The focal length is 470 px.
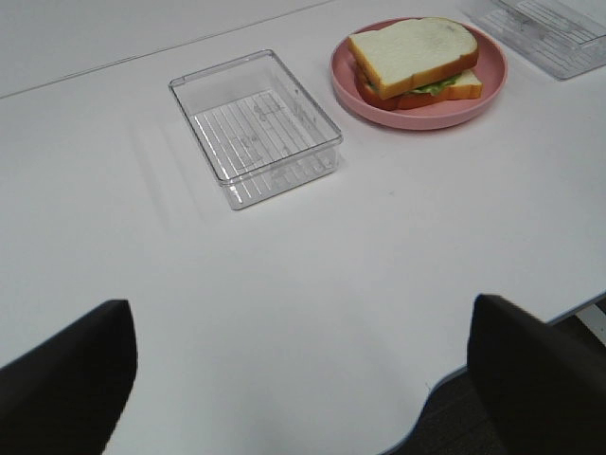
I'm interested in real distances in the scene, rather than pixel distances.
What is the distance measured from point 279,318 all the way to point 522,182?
279mm

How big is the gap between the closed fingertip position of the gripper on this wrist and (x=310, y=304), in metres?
0.28

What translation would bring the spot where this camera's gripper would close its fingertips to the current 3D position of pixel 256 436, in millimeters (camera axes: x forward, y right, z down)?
(212, -32, 131)

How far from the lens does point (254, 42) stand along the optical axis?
0.68m

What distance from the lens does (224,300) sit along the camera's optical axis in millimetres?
407

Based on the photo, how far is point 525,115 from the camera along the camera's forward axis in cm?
53.8

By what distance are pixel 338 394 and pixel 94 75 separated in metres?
0.54

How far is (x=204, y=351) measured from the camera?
0.38m

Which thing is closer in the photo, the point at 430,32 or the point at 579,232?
the point at 579,232

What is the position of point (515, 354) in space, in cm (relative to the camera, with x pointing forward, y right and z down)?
(9.9, 4.5, 3.1)

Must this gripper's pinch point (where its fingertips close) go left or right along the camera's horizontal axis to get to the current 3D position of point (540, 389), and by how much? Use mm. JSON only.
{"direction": "right", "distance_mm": 46}

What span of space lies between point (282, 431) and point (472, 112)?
0.38 metres

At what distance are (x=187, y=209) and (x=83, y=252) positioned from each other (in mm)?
105

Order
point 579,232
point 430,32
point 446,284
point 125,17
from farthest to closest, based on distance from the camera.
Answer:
point 125,17 > point 430,32 > point 579,232 > point 446,284

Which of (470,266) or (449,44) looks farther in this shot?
(449,44)

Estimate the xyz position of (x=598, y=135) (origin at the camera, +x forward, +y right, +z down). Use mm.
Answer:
(508, 320, -77)

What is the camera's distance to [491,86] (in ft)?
1.80

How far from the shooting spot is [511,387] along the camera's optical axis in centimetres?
10.1

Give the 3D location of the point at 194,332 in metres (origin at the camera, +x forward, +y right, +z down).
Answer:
(0.389, -0.088, 0.104)

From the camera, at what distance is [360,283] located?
40.8 cm

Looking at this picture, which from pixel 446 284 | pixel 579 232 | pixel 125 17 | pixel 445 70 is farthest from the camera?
pixel 125 17

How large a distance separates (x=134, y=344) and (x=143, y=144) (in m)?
0.47

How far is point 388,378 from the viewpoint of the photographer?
1.158 ft

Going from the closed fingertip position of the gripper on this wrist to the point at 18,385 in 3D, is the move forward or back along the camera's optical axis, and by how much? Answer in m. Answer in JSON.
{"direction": "back", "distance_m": 0.042}

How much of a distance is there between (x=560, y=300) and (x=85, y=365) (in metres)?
0.39

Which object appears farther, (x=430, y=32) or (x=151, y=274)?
(x=430, y=32)

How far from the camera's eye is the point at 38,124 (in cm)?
58.8
